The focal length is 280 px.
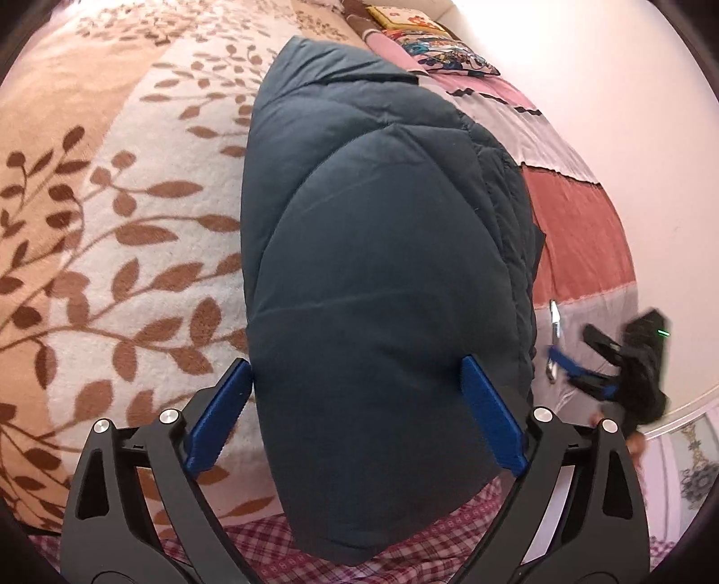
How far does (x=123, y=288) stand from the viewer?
4.54 inches

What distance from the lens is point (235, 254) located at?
17.2 cm

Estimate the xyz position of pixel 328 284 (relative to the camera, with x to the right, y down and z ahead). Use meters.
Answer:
(-0.011, -0.001, 0.115)

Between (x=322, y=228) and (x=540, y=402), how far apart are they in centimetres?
50.1

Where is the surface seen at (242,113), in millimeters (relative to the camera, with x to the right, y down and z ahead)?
(-114, -175, 218)

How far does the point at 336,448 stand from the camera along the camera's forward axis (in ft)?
0.346

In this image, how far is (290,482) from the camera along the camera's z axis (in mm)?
110

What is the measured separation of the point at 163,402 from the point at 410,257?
0.145 m

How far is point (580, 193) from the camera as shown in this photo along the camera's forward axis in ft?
1.952

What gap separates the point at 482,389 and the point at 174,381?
148mm

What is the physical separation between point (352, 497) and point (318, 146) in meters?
0.176

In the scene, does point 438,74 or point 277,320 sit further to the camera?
point 438,74

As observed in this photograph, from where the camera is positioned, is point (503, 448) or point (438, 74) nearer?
point (503, 448)

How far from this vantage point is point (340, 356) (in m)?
0.109

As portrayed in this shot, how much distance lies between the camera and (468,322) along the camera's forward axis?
0.119 metres

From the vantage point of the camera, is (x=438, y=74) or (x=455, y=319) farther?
(x=438, y=74)

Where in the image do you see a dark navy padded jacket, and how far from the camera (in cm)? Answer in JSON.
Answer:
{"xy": [382, 252], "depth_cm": 11.3}

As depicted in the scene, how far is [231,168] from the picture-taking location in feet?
0.632
